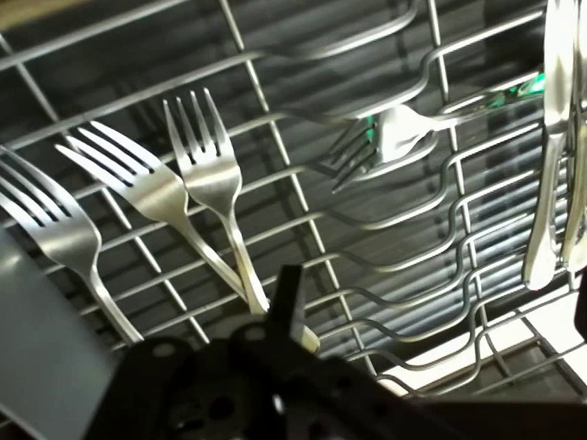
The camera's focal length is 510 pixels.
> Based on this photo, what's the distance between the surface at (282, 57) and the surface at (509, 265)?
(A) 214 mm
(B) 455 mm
A
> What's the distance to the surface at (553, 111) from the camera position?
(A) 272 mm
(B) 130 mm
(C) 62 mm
A
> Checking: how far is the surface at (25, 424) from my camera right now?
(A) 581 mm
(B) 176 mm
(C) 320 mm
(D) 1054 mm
B
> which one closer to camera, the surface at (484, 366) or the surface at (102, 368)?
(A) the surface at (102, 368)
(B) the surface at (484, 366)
A
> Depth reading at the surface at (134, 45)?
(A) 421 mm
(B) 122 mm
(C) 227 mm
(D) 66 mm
C
